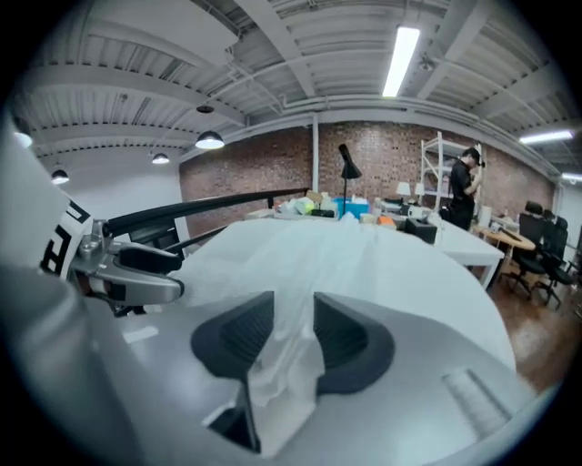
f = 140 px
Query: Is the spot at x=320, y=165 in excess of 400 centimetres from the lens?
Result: no
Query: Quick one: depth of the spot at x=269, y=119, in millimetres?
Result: The spot at x=269, y=119 sits about 2839 millimetres away.
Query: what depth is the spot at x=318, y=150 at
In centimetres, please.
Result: 260.0 centimetres, roughly.
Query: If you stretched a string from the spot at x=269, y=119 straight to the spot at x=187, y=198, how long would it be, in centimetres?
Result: That's roughly 441.4 centimetres.
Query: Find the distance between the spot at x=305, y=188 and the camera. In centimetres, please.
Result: Roughly 269.3 centimetres from the viewpoint.
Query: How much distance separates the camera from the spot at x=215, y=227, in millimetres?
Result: Approximately 4358 millimetres.
